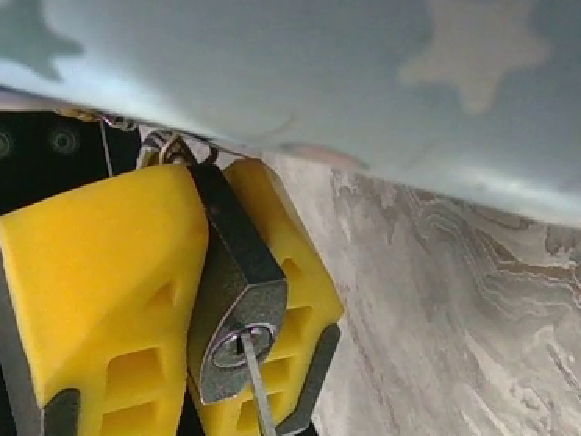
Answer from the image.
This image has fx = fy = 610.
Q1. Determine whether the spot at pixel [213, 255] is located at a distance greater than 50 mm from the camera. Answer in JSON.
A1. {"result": true}

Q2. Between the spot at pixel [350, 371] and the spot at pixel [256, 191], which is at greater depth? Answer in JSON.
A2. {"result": "spot at pixel [350, 371]"}

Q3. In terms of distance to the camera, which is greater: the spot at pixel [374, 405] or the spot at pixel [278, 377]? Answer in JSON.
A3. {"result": "spot at pixel [374, 405]"}

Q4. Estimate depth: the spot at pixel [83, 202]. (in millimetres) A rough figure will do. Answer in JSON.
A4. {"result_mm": 97}

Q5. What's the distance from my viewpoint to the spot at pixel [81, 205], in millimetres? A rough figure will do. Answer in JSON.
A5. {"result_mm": 97}

